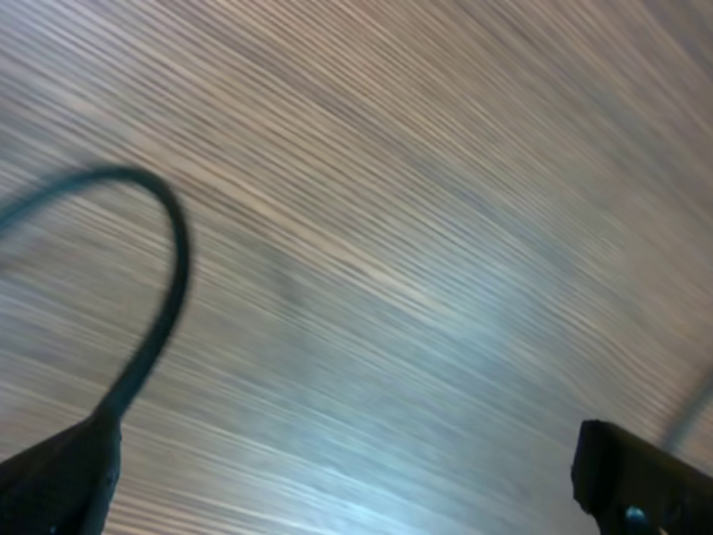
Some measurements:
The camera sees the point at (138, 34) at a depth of 15 centimetres.
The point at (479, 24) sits 17 centimetres from the camera.
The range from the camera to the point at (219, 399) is 20 centimetres.
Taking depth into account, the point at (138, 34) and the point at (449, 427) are 20 centimetres apart.
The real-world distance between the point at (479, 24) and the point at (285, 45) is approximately 7 centimetres.
